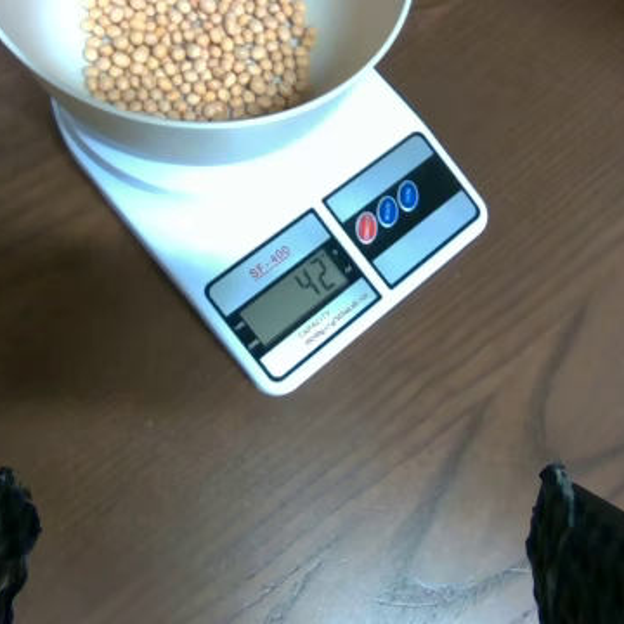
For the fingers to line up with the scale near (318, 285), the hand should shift 1.5 cm to the right.
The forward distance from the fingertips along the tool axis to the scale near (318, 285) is 17.8 cm.
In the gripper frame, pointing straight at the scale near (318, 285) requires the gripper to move down.
